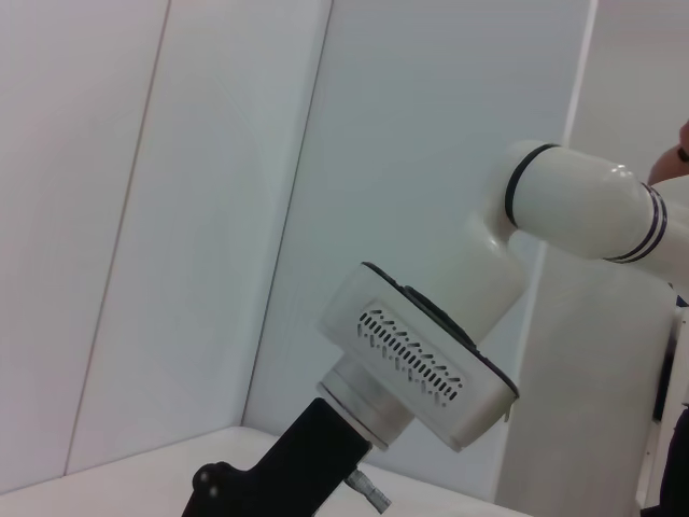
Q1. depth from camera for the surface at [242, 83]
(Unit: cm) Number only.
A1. 83.3

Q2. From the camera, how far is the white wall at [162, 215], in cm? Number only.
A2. 73.1

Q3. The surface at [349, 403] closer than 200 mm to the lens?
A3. No.

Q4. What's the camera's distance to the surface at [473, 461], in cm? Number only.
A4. 93.7

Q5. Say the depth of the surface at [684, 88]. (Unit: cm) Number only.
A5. 181.8

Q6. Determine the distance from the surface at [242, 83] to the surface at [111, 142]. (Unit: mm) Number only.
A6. 252

